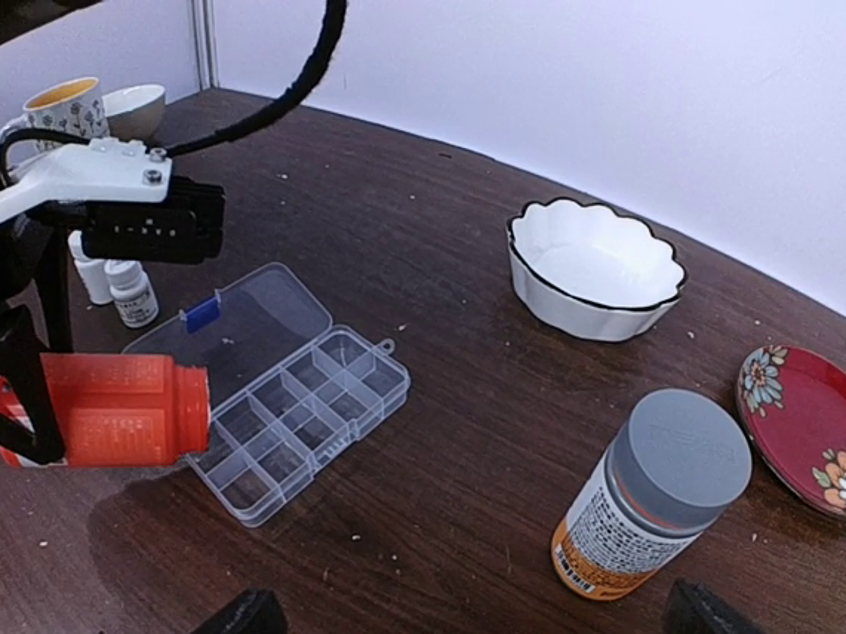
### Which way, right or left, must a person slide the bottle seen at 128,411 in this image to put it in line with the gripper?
Right.

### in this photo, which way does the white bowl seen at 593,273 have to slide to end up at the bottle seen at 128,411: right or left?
Left.

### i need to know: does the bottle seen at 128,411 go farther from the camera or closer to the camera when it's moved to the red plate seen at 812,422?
Farther.

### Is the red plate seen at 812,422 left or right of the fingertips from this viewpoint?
Right.

